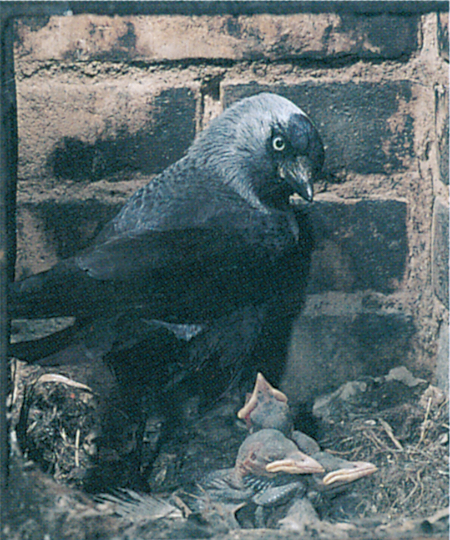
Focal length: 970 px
camera range to the brick near <215, 38> = 51.1 cm
distance from camera to the spot at <286, 157> = 50.8 cm
the spot at <257, 27> z distance from camera = 51.1 cm
the spot at <270, 366> depth estimate = 54.2 cm
the black bird near <201, 241> to the brick near <215, 38> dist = 10.7 cm
